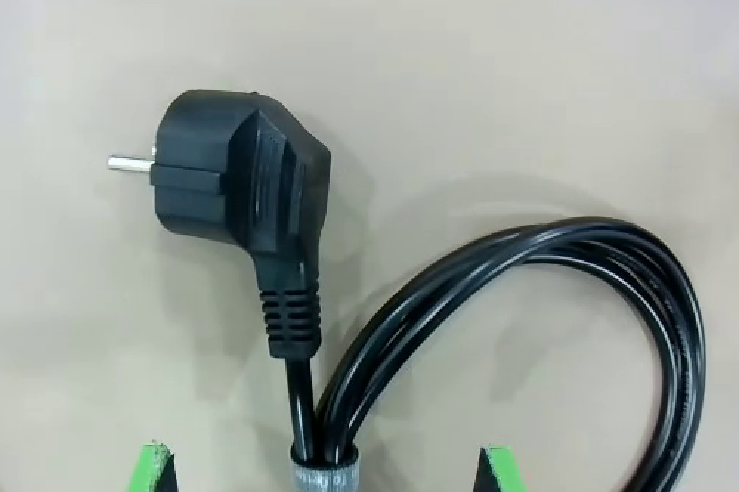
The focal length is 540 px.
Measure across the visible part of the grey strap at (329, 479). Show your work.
Actual span ≈ 1.9 cm
Edge pixels: (295, 480), (358, 479)
Span in pixels = √((358 − 295)² + (480 − 479)²) = 63 px
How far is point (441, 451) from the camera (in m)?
0.17
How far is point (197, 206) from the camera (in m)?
0.12
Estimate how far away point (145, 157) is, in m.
0.14
